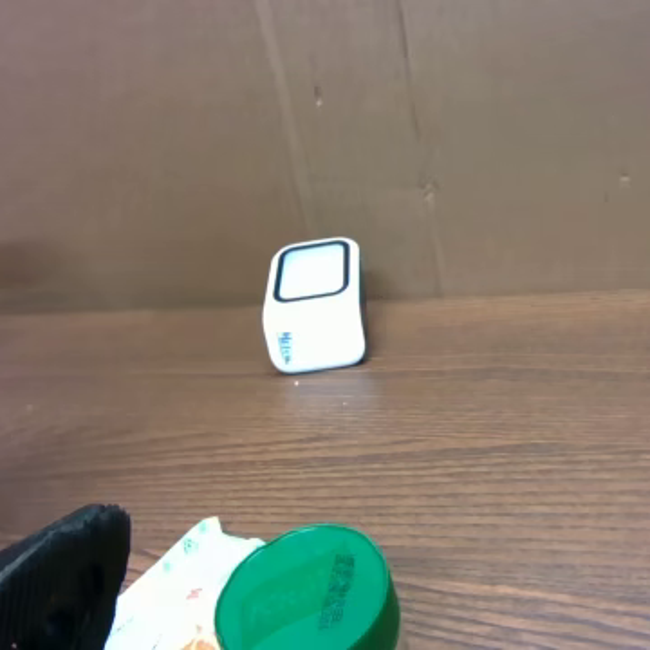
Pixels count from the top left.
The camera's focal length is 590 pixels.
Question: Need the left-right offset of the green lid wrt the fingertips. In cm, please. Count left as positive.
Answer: 3.7

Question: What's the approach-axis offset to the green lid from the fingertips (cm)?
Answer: 8.1

